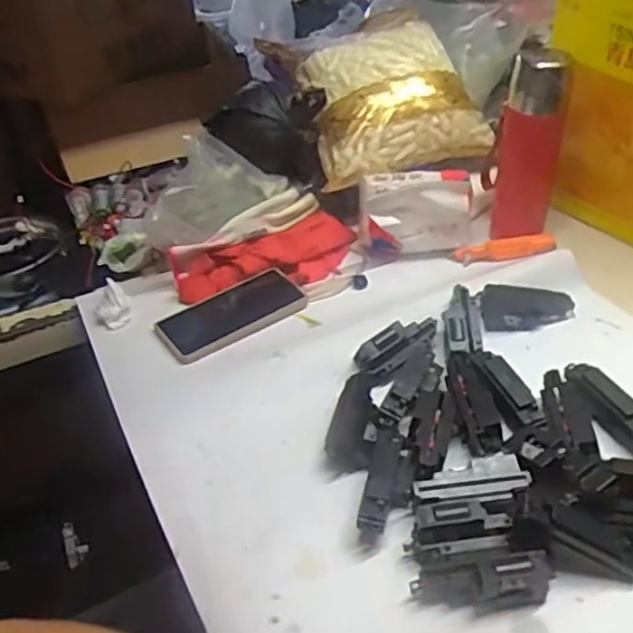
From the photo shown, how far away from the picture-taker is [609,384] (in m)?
0.621

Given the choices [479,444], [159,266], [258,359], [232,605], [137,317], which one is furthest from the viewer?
[159,266]

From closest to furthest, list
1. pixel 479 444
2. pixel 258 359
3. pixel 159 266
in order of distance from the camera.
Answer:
pixel 479 444 < pixel 258 359 < pixel 159 266

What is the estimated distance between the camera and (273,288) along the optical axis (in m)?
0.877

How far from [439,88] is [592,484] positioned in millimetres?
522

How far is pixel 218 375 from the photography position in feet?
2.246

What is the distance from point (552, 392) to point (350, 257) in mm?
314

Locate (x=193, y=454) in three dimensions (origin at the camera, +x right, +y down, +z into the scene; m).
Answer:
(-0.112, 0.126, 0.613)

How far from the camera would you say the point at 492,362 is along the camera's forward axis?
2.149 feet

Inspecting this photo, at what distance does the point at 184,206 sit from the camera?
805 mm

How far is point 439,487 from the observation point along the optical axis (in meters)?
0.544

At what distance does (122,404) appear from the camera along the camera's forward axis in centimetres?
65.8

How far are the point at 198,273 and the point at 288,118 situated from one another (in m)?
0.226

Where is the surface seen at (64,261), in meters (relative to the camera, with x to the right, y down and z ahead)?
(-0.311, -0.068, 0.827)

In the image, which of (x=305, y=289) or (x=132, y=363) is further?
(x=305, y=289)

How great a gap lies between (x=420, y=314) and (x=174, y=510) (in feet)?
1.079

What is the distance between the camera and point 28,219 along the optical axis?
88.0cm

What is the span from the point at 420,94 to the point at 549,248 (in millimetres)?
247

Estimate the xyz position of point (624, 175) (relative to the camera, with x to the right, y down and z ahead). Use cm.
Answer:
(36.5, -16.7, 79.2)

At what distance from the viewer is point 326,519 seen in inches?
22.23

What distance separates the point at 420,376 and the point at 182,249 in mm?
323

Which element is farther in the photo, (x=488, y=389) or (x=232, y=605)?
(x=488, y=389)
